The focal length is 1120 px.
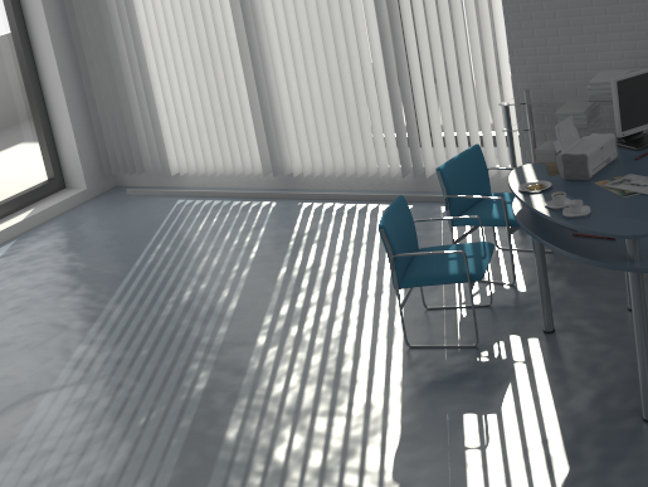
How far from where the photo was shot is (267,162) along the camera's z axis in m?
9.21

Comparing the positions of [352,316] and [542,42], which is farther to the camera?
[542,42]

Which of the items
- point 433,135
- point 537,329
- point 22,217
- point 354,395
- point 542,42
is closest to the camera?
point 354,395

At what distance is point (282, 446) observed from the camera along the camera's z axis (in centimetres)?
532

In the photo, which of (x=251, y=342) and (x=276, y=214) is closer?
(x=251, y=342)

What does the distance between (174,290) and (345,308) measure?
1.39m

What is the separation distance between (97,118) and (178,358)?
13.7 feet

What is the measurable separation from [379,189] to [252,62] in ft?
4.68

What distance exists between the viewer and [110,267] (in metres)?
8.19

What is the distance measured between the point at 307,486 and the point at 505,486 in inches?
33.7

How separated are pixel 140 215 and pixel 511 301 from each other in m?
3.93

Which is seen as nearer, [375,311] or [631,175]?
[631,175]

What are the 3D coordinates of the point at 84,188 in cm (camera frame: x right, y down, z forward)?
(-218, -50, 1007)

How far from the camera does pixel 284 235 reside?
8.18 meters

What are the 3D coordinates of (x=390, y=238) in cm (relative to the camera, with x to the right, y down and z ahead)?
(35, -3, 590)

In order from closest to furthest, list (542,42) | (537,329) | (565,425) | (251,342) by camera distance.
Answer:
(565,425) → (537,329) → (251,342) → (542,42)

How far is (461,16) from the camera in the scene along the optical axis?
7.85 meters

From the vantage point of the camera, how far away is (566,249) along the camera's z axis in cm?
498

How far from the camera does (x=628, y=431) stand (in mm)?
4956

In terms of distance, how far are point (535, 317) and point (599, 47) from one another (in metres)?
2.10

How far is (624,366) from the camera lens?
550 cm

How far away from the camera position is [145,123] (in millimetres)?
9685

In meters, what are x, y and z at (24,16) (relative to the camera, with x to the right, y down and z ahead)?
(-2.65, -2.00, 9.67)
